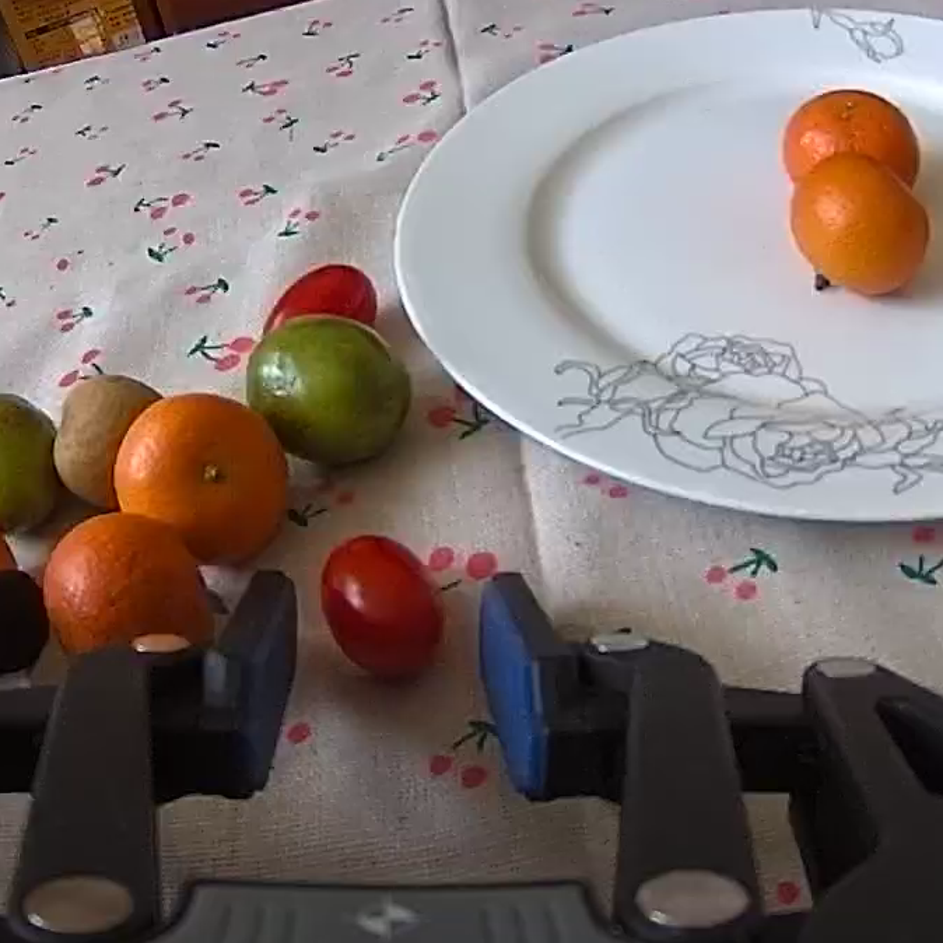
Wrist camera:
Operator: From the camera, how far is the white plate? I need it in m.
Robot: 0.233
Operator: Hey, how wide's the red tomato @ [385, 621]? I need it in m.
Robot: 0.018
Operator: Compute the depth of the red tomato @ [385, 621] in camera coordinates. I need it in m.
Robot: 0.159
